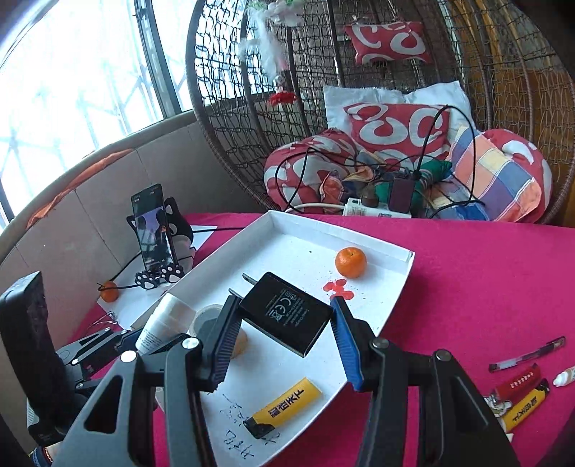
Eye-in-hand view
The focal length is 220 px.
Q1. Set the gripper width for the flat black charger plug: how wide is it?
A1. around 2.9 centimetres

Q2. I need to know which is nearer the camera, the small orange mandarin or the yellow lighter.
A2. the yellow lighter

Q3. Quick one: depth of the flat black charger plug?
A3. around 10.8 centimetres

